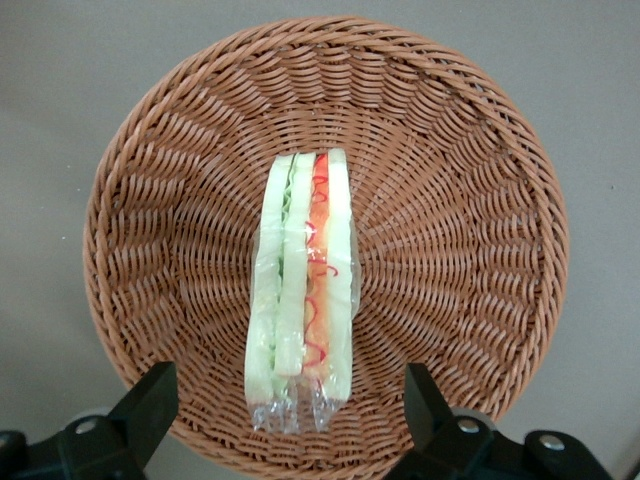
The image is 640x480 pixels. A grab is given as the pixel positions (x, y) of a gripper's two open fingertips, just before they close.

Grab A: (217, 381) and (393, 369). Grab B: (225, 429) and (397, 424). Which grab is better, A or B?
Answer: A

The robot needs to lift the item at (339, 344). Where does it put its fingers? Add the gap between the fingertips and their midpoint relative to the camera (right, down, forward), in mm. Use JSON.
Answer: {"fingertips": [[232, 301], [368, 310]], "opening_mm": 67, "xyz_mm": [-11, 30, 191]}

